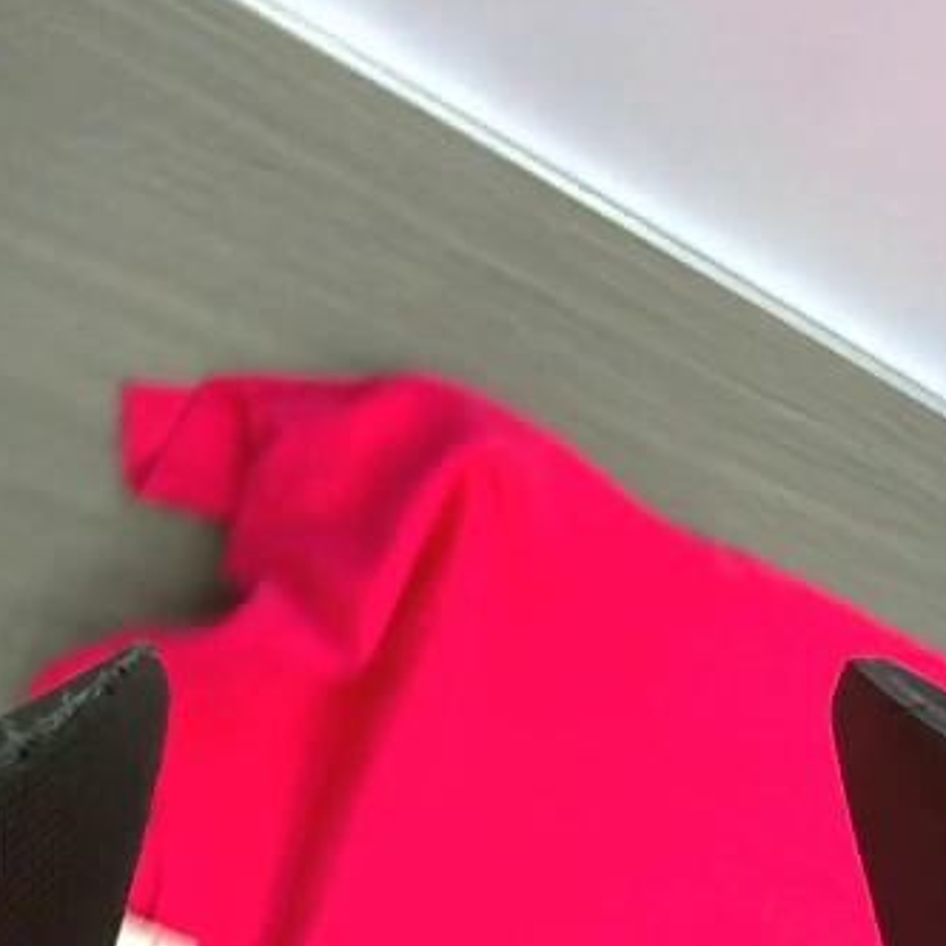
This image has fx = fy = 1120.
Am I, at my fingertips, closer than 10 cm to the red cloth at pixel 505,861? no
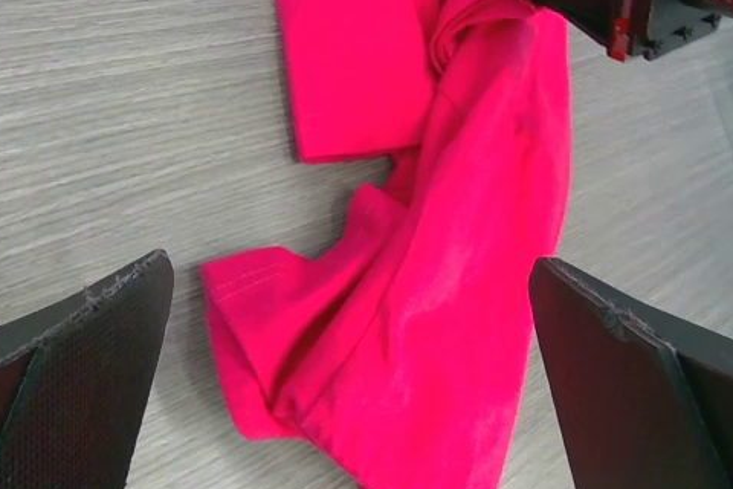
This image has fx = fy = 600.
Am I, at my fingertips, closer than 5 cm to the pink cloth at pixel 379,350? no
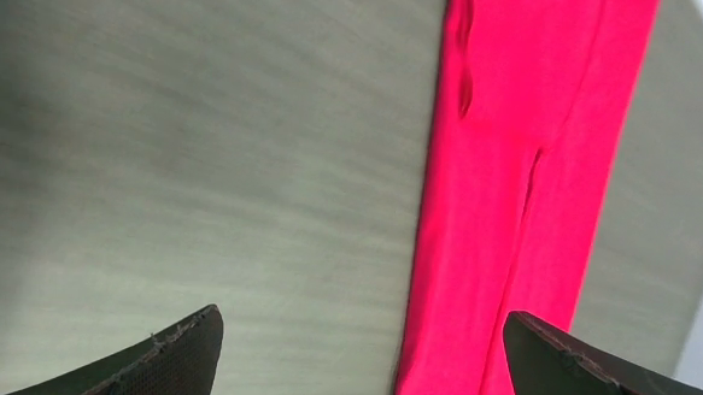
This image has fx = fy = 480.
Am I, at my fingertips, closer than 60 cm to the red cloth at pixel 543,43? yes
